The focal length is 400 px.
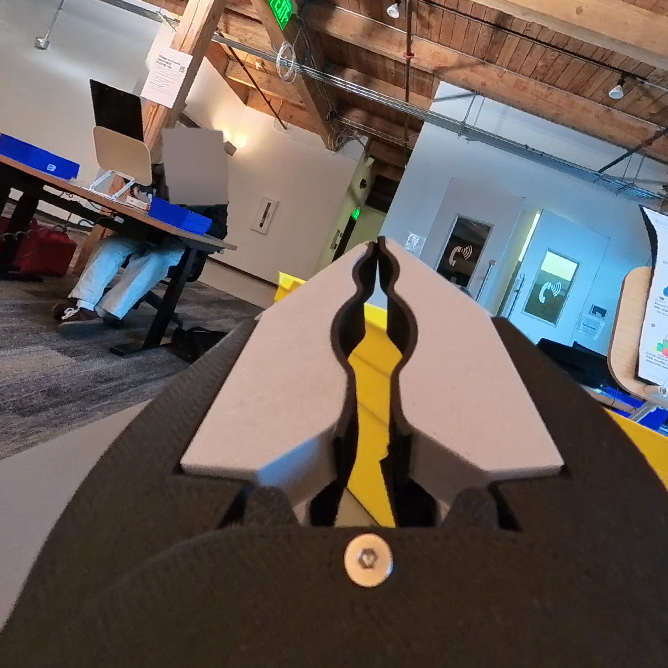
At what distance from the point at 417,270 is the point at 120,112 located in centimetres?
243.6

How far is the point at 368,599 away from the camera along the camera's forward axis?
0.170 ft

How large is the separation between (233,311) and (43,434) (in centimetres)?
296.4

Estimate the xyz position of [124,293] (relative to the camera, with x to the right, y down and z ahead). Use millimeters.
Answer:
(-1149, -259, 2416)

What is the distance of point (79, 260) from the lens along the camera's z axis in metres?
3.461

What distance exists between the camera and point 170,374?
225.9 cm

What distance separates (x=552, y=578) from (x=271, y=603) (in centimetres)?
3.3

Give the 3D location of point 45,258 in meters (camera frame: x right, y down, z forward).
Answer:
(-1.959, -0.565, 3.009)

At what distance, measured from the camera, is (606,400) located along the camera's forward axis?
1.807 m

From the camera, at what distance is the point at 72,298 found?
7.825ft

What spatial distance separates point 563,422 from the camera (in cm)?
7.0

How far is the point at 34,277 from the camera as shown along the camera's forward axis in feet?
9.468

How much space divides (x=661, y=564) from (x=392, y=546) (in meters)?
0.035

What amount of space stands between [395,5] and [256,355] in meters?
4.444

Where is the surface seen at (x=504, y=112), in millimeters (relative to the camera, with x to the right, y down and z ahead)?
(2100, -2732, 4387)

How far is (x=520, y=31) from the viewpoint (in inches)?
124.54

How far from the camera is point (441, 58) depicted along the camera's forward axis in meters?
3.857
